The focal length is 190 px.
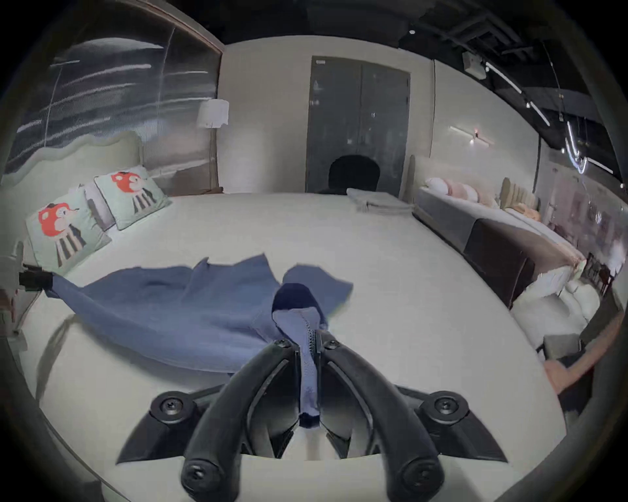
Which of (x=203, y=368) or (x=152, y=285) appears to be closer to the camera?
(x=203, y=368)

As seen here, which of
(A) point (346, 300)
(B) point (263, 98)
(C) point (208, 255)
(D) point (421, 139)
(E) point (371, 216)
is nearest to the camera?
(A) point (346, 300)

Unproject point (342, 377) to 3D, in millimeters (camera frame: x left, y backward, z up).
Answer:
(-12, -66, -53)

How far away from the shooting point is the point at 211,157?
2.210 m

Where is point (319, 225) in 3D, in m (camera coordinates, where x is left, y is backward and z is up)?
(-0.017, -0.651, 0.092)

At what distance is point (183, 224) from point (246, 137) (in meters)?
2.224

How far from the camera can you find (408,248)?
0.537 metres

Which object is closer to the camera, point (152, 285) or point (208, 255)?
point (152, 285)

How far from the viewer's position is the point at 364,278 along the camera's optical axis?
0.395 metres

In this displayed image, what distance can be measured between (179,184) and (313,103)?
1995 mm

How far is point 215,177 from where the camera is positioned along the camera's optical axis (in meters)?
2.364

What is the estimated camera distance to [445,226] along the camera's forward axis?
1651 millimetres

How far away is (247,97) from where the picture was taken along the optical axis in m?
1.924

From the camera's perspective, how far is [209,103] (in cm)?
132.6

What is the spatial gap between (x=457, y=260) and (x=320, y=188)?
239.5cm

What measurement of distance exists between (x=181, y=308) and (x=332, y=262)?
337 mm

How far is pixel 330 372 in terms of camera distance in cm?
7.4

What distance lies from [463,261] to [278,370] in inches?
25.90

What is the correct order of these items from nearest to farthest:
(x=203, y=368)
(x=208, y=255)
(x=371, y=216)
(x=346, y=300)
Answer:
1. (x=203, y=368)
2. (x=346, y=300)
3. (x=208, y=255)
4. (x=371, y=216)

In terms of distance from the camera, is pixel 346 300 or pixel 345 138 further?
pixel 345 138

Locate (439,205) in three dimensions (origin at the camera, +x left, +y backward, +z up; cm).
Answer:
(-142.6, -176.9, 52.7)

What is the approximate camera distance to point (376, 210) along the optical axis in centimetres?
82.6

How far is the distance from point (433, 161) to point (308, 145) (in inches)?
71.87
